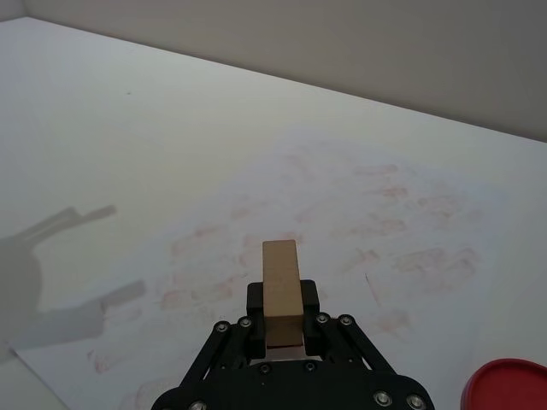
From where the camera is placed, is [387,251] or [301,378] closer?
[301,378]

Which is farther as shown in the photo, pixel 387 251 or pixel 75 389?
pixel 387 251

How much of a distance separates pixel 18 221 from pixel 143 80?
0.853 ft

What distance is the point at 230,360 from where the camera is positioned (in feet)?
0.427

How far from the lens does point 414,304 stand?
0.206 meters

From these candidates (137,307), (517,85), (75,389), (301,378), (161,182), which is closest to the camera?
(301,378)

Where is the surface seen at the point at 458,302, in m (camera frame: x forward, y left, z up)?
(0.207, -0.116, -0.061)

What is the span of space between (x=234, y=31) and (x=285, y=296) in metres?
0.403

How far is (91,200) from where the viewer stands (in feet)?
0.906

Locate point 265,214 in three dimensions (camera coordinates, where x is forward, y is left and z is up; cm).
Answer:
(26.2, 0.5, -0.7)

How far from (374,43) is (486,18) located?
0.345ft

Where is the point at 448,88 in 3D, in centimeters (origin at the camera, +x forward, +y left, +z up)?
(35.9, -19.0, 12.6)

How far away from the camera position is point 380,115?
0.372 metres

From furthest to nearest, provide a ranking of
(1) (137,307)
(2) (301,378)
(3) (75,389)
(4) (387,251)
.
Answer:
(4) (387,251), (1) (137,307), (3) (75,389), (2) (301,378)

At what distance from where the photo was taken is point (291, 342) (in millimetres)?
163

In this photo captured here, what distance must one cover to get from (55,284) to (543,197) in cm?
37.7

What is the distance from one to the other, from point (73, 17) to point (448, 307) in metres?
0.715

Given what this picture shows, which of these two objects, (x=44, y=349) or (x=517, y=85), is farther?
(x=517, y=85)

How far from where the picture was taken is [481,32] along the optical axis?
0.316 meters

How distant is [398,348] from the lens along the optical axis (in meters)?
0.185

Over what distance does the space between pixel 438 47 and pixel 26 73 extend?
0.533m

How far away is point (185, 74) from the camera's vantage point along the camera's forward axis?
45.5 centimetres

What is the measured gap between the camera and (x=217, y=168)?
30.5 centimetres
